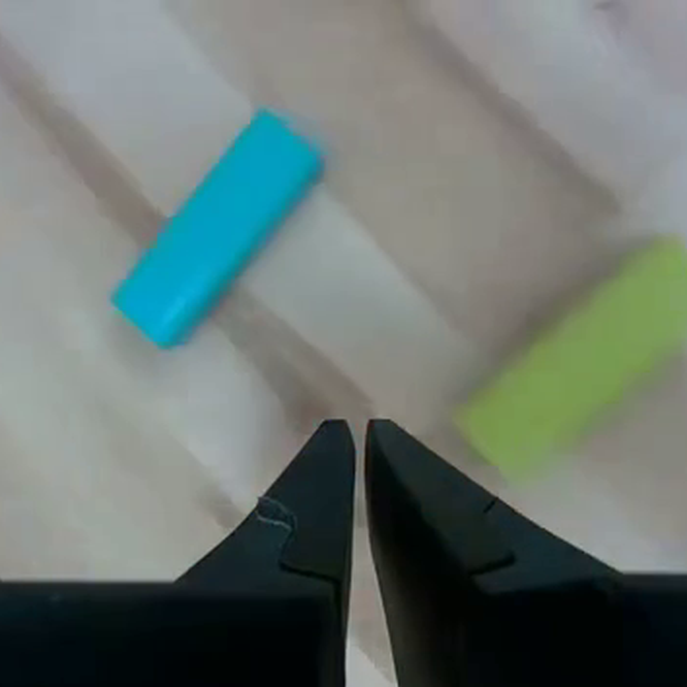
1. I'd like to know the width of the cyan-blue block seen at (266, 171).
2.5 cm
2. The cyan-blue block seen at (266, 171) length?
7.2 cm
3. Report the depth value at the yellow-green block seen at (633, 323).
16.1 cm
4. The cyan-blue block seen at (266, 171) — depth?
17.9 cm
